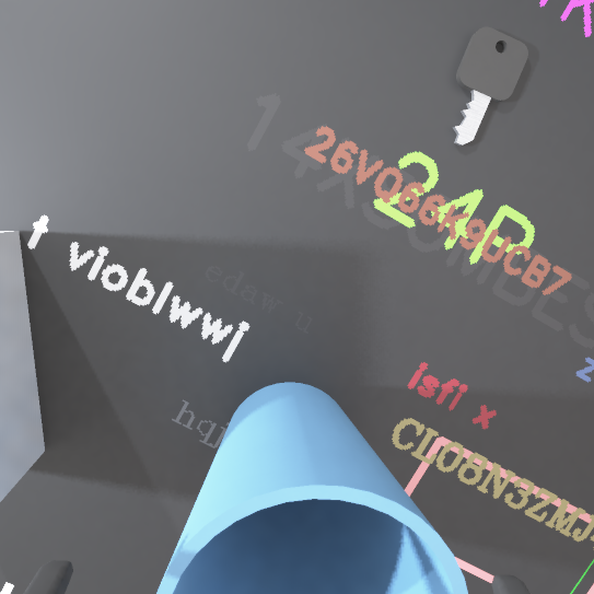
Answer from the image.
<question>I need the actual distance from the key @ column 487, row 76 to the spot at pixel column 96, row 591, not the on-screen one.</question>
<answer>approximately 9.4 inches</answer>
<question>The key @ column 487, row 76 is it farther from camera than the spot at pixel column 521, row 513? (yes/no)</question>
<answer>no</answer>
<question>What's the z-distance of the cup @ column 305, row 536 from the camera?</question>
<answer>approximately 7.3 inches</answer>
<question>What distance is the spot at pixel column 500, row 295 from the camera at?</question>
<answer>approximately 8.0 inches</answer>
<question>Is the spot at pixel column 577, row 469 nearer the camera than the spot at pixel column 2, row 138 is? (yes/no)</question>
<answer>no</answer>
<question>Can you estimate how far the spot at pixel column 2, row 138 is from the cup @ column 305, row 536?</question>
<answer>approximately 6.6 inches</answer>
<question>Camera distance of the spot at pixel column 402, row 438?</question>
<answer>approximately 8.3 inches</answer>
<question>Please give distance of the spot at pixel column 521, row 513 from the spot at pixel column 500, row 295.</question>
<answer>approximately 3.5 inches</answer>
